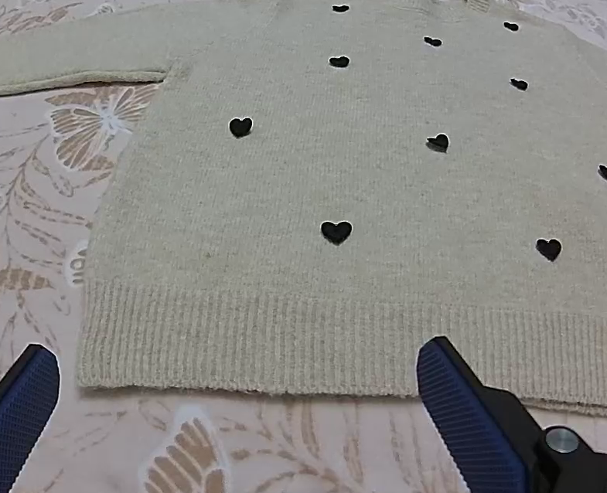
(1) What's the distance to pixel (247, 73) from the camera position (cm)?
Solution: 43.2 cm
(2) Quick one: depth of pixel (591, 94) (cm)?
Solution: 43.1 cm
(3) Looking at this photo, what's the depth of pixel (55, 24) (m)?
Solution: 0.524 m
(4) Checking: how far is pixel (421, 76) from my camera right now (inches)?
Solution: 17.0 in
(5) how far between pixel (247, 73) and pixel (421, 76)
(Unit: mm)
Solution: 169 mm
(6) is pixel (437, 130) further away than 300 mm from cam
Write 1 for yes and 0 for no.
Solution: 1
